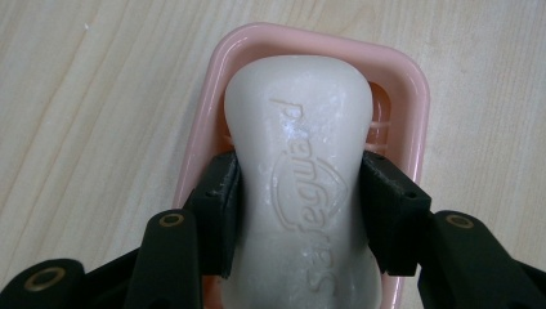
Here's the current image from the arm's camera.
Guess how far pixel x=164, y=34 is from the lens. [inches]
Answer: Depth: 5.5 inches.
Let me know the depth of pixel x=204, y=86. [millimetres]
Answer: Its depth is about 105 millimetres.
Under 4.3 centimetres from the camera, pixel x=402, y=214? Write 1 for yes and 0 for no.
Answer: 0
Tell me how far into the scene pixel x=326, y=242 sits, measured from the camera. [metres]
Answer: That's 0.069 metres.
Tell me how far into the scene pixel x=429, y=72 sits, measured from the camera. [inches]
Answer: About 5.5 inches.
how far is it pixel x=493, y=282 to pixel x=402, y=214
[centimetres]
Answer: It's about 2.1 centimetres.
